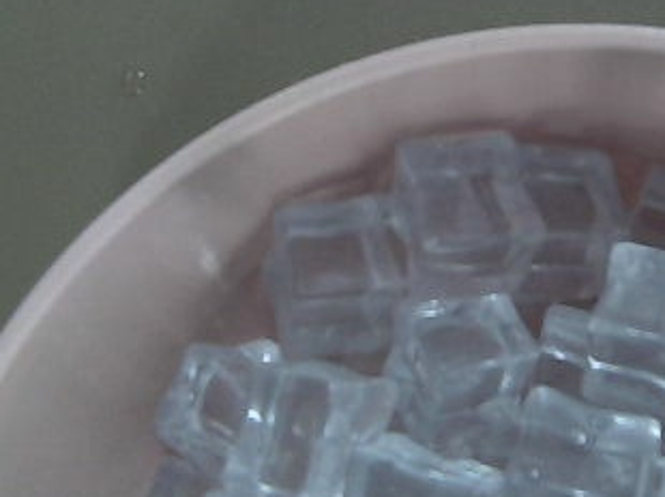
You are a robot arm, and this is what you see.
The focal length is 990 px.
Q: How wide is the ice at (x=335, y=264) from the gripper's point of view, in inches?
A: 1.0 in.
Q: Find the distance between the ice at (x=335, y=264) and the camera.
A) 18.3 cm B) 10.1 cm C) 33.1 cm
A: A)
